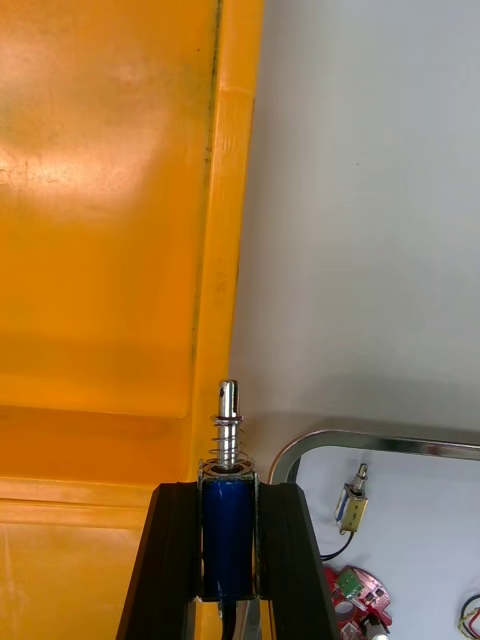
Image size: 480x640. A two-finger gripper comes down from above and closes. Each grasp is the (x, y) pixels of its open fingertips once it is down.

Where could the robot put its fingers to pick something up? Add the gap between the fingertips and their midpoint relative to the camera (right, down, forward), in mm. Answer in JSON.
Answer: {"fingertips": [[323, 502], [371, 507]], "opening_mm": 38, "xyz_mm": [89, 147, 294]}

